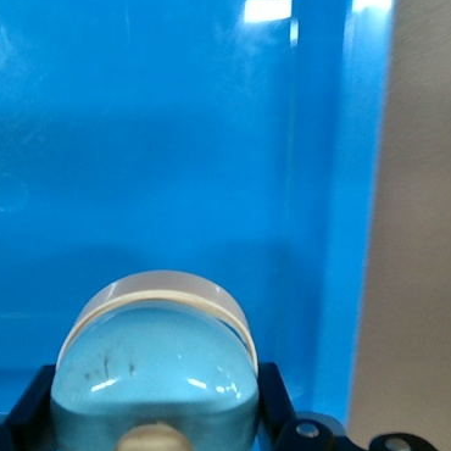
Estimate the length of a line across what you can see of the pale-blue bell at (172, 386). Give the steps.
Actual span ≈ 5.5 cm
Opposite edges: (51, 386), (257, 386)
Span in the image = 257 - 51 = 206 px
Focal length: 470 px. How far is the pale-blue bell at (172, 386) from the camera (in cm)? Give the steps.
Depth = focal length * actual span / span in the image = 470 * 5.5 / 206 = 12.5 cm
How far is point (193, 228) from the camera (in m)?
0.19
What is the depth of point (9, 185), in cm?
19.1
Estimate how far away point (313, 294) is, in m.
0.18
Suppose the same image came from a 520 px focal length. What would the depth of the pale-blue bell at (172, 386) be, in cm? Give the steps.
Depth = focal length * actual span / span in the image = 520 * 5.5 / 206 = 13.9 cm
